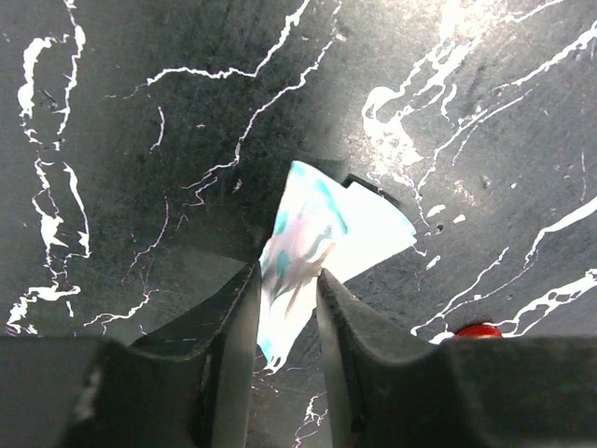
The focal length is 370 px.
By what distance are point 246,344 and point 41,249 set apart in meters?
0.103

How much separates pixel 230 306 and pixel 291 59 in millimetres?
73

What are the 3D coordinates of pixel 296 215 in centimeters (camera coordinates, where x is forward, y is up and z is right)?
(13.8, 0.4, 0.2)

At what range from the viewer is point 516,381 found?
0.103 ft

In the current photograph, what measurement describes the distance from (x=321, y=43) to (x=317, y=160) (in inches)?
1.47

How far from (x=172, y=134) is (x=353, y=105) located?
59 millimetres

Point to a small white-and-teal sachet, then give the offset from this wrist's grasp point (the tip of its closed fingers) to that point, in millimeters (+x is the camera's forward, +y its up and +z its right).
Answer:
(326,224), offset (-12, 20, 15)

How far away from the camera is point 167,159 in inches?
4.92

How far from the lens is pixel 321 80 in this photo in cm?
11.1

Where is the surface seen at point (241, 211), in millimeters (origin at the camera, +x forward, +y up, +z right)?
(140, 6, -19)

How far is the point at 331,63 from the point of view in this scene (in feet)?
0.354

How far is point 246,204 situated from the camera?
0.138 metres

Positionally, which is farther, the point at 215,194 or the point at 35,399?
the point at 215,194

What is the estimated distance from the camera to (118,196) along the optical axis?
0.133 metres

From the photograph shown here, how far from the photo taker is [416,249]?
0.155 m

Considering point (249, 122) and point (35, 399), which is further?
point (249, 122)

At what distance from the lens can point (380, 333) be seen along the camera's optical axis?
0.258 ft

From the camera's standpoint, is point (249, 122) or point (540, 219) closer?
point (249, 122)
